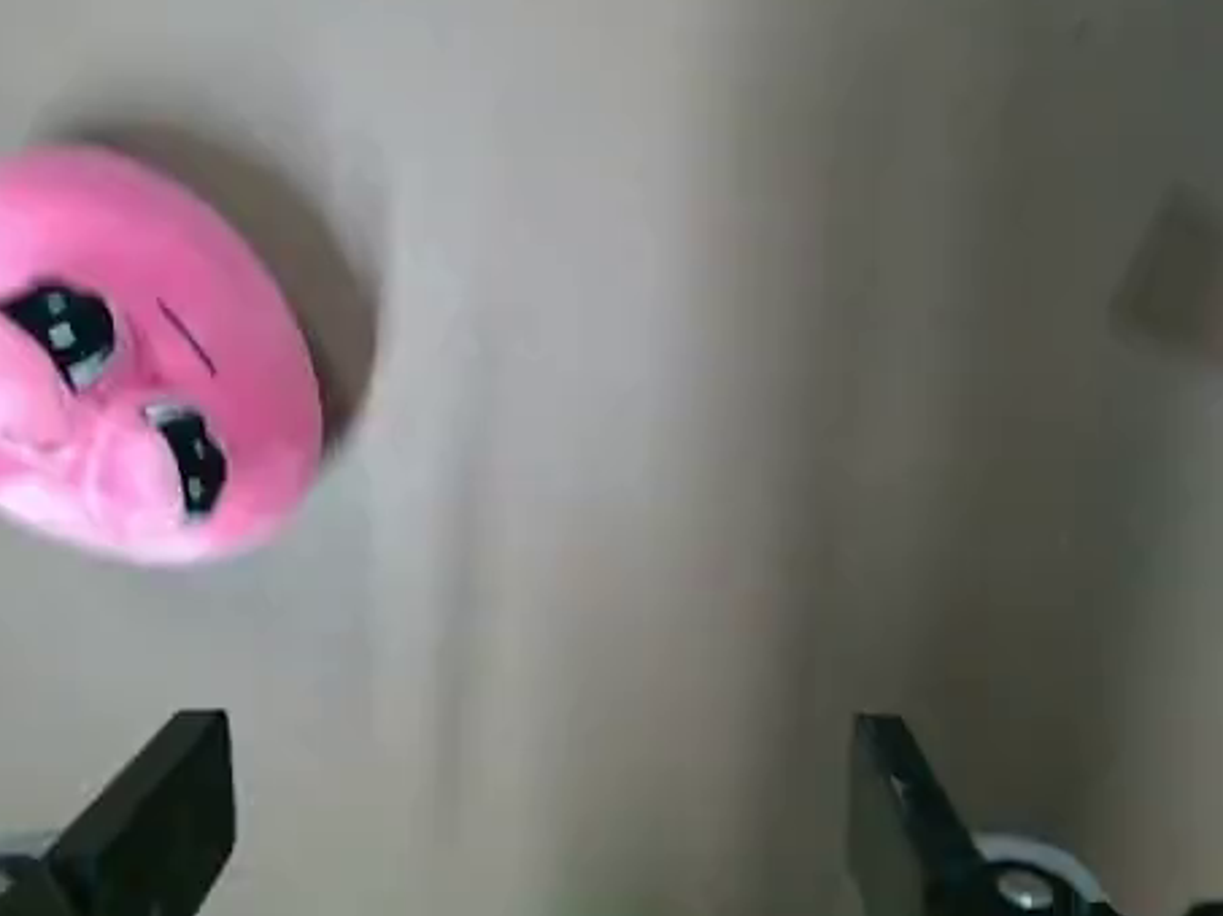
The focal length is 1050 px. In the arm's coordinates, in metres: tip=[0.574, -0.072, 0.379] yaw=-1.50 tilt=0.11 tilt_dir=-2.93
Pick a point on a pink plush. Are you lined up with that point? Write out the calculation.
Pink plush: pixel (117, 360)
Spot straight below the gripper: (588, 307)
Gap right in the picture: about -0.169 m
Gap up in the picture: about 0.007 m, after correcting for the viewing angle (in raw pixels, the point is below the landing spot)
Picture right, in the arm's axes = (cos(yaw), sin(yaw)) = (cos(-1.50), sin(-1.50)) = (0.071, -0.997)
Picture up, in the arm's axes = (-sin(yaw), cos(yaw)) = (0.997, 0.071)
Move = gap right * picture right + gap up * picture up = -0.169 * (0.071, -0.997) + 0.007 * (0.997, 0.071) = (-0.005, 0.169) m
New position = tip + move = (0.574, -0.072) + (-0.005, 0.169) = (0.569, 0.097) m
Distance to move = sqrt((-0.005)^2 + 0.169^2) = 0.169 m
Lined up (within 0.02 m)? 0.169 >= 0.02, so no
